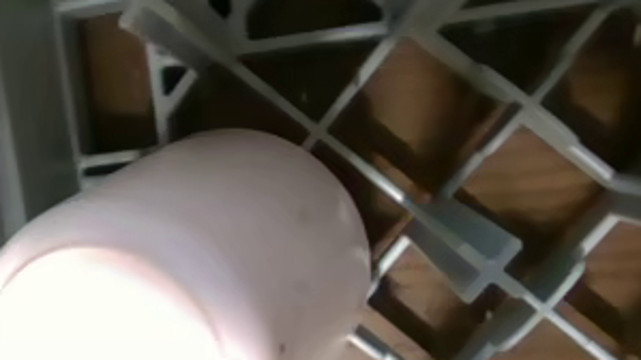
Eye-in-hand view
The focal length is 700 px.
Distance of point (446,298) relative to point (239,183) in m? Approximately 0.098 meters.
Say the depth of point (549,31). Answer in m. Approximately 0.202 meters.
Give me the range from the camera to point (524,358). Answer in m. Approximately 0.216 meters.
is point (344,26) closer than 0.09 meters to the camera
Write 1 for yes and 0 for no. 0
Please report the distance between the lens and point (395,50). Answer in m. Approximately 0.209 meters.
